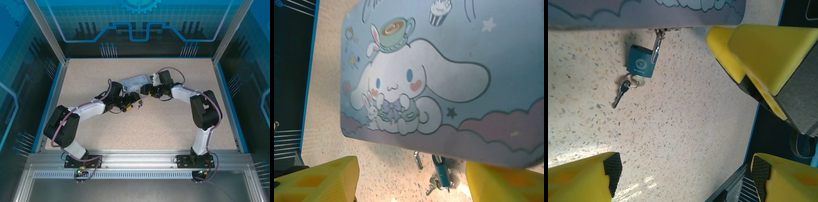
**Question:** What is the distance that the fingertips are from the tiny dark metal key at x=619, y=96? Reply in plain English.
**Answer:** Distance from the claw tips to the tiny dark metal key at x=619, y=96 is estimated at 9.6 centimetres.

**Question:** How far should you strafe to line up with the pale blue cartoon-printed tin box at x=645, y=10? Reply in plain English.
**Answer:** Laterally, the pale blue cartoon-printed tin box at x=645, y=10 lies away from the gripper tips by 1.9 centimetres left.

**Question:** Relative to the TCP, is the small teal-blue metal padlock at x=640, y=63 off to the right?
**Answer:** no

**Question:** Tell me how much farther the gripper must advance to line up with the pale blue cartoon-printed tin box at x=645, y=10. Reply in plain English.
**Answer:** In the gripper's forward direction, the gap from the tips to the pale blue cartoon-printed tin box at x=645, y=10 measures 1.9 centimetres.

**Question:** Give the vertical distance between the gripper's pointing direction and the small teal-blue metal padlock at x=640, y=63 in the hand-mounted camera view. Reply in plain English.
**Answer:** The TCP, moving up or down in the tool frame to center on the small teal-blue metal padlock at x=640, y=63, needs to go 3.5 centimetres up.

**Question:** From the wrist camera's point of view, how high or low is the pale blue cartoon-printed tin box at x=645, y=10 relative to the gripper's aim? Reply in plain English.
**Answer:** To bring the jaws onto the pale blue cartoon-printed tin box at x=645, y=10 vertically in the wrist view, the gripper should travel 7.6 centimetres up.

